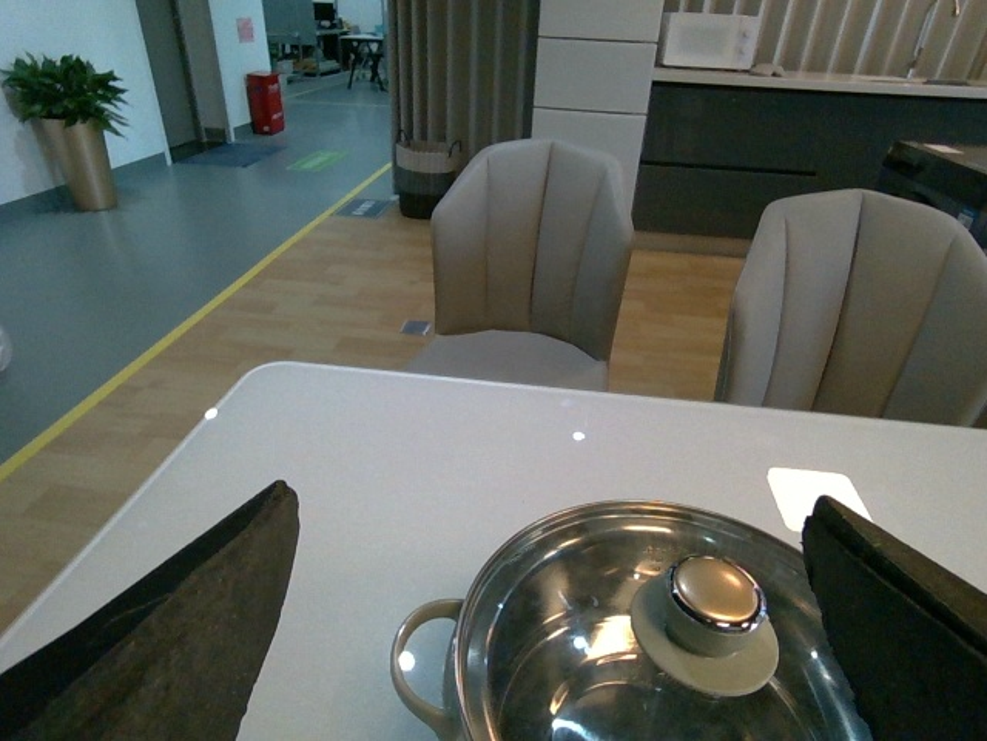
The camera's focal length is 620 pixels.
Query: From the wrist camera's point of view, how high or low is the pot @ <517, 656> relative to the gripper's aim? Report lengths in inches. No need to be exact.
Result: 10 inches down
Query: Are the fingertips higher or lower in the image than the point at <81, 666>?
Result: higher
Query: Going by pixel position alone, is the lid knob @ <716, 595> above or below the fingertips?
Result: below
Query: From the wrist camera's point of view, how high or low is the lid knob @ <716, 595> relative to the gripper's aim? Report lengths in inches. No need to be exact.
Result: 6 inches down
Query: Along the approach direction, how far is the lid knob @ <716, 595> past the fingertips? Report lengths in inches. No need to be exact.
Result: 5 inches
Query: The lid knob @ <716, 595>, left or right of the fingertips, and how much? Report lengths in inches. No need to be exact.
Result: 4 inches to the right
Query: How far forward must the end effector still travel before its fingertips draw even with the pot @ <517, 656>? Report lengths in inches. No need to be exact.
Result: 6 inches
